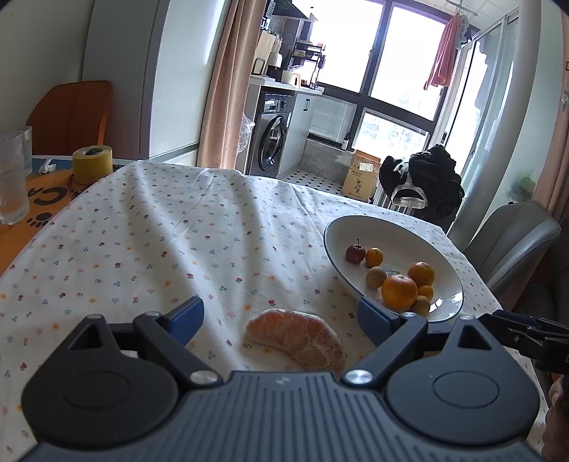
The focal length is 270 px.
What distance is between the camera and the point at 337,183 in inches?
111.73

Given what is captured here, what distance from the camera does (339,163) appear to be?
9.073 ft

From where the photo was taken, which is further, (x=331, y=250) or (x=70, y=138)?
(x=70, y=138)

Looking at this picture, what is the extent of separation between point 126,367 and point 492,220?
4.696 ft

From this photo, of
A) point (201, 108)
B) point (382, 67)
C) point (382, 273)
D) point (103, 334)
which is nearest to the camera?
point (103, 334)

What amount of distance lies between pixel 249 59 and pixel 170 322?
4.291 ft

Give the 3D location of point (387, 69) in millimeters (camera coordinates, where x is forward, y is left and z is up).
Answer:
(2164, -1085, 1722)

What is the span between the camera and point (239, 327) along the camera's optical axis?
231mm

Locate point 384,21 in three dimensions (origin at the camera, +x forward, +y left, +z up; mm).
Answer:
(1890, -1070, 2233)

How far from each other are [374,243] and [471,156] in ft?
4.673

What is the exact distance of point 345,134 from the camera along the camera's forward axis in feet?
8.866

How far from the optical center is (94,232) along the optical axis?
276 mm

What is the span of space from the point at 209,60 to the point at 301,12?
53.44 inches

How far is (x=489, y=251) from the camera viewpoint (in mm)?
984

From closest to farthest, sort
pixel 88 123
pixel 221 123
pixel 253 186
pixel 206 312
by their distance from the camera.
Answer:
1. pixel 206 312
2. pixel 253 186
3. pixel 88 123
4. pixel 221 123

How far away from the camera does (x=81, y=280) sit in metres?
0.214

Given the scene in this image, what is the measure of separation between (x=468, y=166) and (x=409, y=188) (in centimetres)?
58.0

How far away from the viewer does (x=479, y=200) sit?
105.7cm

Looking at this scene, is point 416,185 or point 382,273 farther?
point 416,185

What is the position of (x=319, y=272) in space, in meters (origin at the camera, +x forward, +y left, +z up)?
(0.322, -0.047, -0.044)

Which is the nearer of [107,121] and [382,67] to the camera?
[107,121]

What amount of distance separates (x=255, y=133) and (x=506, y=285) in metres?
1.604

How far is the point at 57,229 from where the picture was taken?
25.2 cm
